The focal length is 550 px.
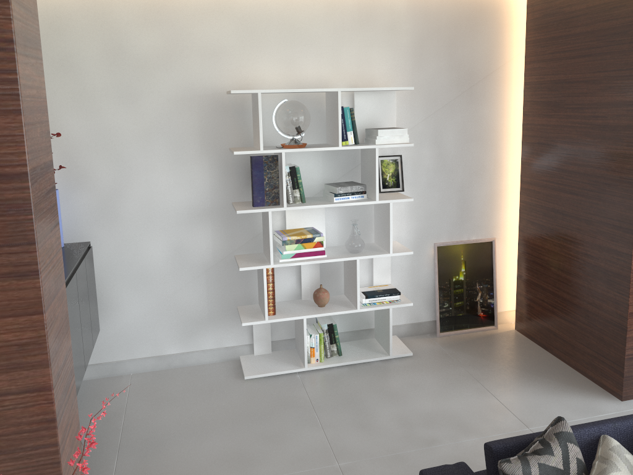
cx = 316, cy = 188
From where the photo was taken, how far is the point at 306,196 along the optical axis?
12.2 feet

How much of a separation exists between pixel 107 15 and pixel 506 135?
282 cm

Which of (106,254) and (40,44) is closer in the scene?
(40,44)

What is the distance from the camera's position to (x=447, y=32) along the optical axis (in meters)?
3.78

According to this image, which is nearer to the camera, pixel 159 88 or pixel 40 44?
pixel 40 44

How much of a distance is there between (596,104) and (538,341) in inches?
67.3

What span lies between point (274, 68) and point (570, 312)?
2476 millimetres

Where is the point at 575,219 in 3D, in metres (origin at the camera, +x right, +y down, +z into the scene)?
(1.62, 0.20, 3.42)

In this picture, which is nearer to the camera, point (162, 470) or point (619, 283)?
point (162, 470)

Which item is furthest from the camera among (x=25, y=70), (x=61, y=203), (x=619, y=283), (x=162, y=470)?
(x=61, y=203)

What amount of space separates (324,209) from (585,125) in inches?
67.1

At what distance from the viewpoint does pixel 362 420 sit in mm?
3016

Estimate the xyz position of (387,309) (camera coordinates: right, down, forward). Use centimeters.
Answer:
(48, 81, 368)

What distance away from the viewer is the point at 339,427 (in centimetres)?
296

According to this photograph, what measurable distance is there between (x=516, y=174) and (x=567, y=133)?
68cm

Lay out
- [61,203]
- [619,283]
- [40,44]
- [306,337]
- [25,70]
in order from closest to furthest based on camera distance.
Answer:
[25,70] < [40,44] < [619,283] < [61,203] < [306,337]

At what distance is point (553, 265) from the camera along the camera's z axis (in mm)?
3653

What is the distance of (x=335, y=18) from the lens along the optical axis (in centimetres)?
358

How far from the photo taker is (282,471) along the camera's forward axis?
8.57 ft

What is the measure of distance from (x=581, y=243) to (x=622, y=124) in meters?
0.79

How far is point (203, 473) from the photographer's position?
2.61 m

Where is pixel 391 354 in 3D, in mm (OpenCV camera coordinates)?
(509, 1123, 3698)

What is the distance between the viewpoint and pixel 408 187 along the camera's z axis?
12.7 feet
